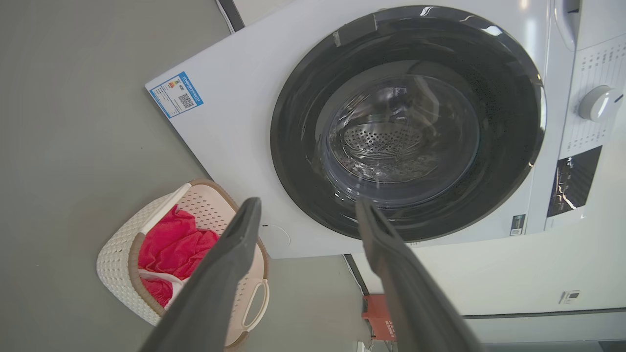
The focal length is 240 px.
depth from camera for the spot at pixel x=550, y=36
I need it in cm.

Around 29.1 cm.

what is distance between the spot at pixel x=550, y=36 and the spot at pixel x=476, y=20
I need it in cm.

Around 11.0 cm.

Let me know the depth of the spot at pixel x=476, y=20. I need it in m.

Around 0.282 m.

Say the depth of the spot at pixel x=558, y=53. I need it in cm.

Around 29.9 cm.

